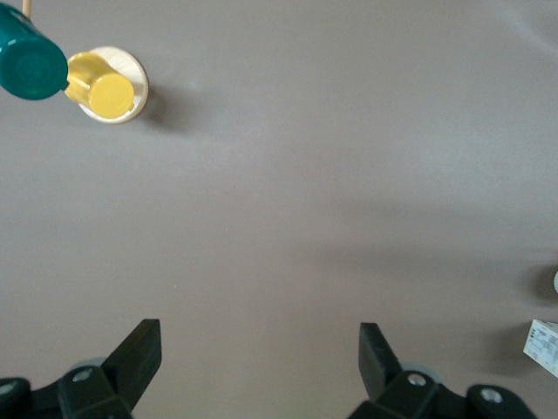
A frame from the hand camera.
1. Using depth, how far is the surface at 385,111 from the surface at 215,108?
approximately 30.6 cm
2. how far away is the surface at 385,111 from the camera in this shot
approximately 60.6 cm
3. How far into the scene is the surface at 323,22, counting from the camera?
approximately 58.5 cm
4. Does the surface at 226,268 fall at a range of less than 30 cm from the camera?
no
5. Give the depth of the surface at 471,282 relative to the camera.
approximately 64.9 cm
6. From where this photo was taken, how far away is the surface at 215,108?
approximately 60.9 cm
